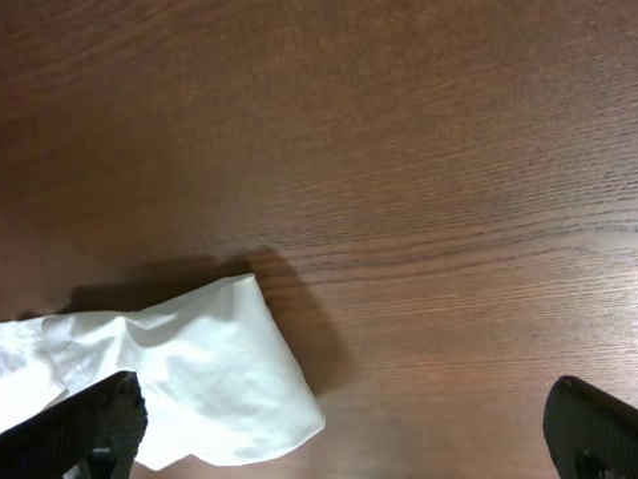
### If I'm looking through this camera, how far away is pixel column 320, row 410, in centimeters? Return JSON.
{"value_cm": 32.0}

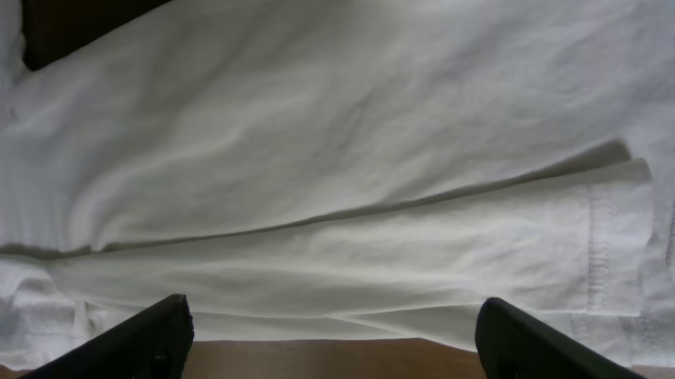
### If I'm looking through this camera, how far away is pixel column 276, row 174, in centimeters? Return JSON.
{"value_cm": 22.1}

